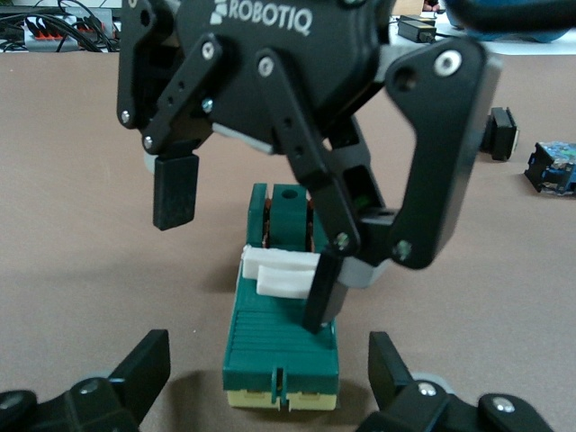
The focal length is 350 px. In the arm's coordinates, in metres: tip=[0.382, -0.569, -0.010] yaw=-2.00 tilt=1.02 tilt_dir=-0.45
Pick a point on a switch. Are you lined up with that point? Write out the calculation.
Switch: pixel (281, 338)
Going straight down, the gripper lands at: (268, 351)
Offset right in the picture: about 0.006 m
Offset up in the picture: about -0.014 m (as if seen from straight overhead; perspective puts the point's pixel above the landing spot)
Picture right, in the arm's axes = (cos(yaw), sin(yaw)) = (cos(-2.00), sin(-2.00)) = (-0.416, -0.909)
Picture up, in the arm's axes = (-sin(yaw), cos(yaw)) = (0.909, -0.416)
Move = offset right * picture right + offset up * picture up = 0.006 * (-0.416, -0.909) + (-0.014) * (0.909, -0.416) = (-0.015, 0.000) m
Goal = tip + move = (0.382, -0.569) + (-0.015, 0.000) = (0.367, -0.569) m
Length of the move = sqrt((-0.015)^2 + 0.000^2) = 0.015 m
Lined up (within 0.02 m)? 0.015 < 0.02, so yes
